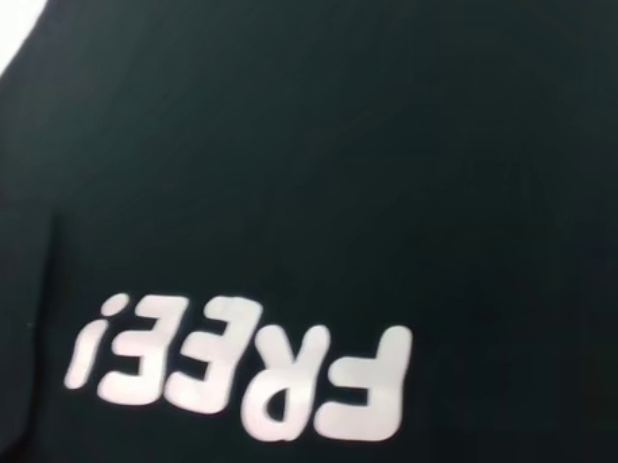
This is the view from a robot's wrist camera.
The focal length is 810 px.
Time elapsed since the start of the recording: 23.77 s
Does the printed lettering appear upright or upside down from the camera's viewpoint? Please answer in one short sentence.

The lettering appears upside down.

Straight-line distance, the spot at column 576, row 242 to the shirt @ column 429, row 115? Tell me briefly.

approx 3.8 inches

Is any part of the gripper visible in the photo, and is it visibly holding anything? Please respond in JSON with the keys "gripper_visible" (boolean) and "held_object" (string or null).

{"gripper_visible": false, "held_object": null}

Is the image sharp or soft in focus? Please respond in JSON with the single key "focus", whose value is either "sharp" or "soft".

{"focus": "soft"}

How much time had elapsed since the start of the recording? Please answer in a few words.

23.77 seconds

